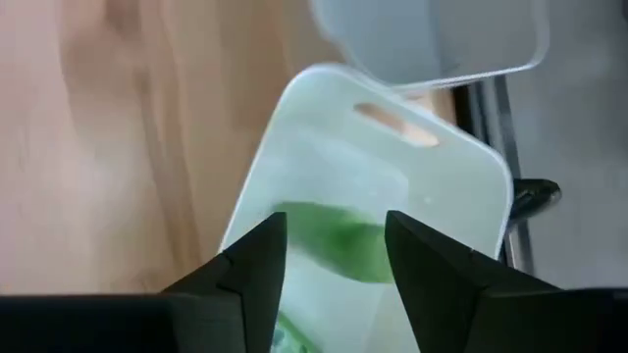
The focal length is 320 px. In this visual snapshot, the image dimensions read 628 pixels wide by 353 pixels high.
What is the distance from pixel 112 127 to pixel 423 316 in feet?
0.62

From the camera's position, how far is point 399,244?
0.09 m

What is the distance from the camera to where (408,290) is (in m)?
0.09

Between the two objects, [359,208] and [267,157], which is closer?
[267,157]

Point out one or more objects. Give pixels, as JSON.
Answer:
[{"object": "green bottle", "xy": [334, 240]}]

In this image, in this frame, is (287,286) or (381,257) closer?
(381,257)

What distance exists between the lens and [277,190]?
8.44 inches

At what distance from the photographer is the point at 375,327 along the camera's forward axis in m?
0.23

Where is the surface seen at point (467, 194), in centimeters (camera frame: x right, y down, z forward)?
(9.5, 1.2, 19.4)

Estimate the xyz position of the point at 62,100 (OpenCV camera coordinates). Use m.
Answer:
(-0.140, -0.042, 0.177)

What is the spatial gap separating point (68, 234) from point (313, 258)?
145 millimetres

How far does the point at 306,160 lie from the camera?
0.22m

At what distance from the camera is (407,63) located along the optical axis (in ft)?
0.83

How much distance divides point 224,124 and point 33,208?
0.11 metres

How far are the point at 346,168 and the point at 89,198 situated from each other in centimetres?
16.1

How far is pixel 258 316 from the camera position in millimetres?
70

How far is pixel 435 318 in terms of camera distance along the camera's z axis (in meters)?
0.07

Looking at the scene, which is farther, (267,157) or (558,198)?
(558,198)
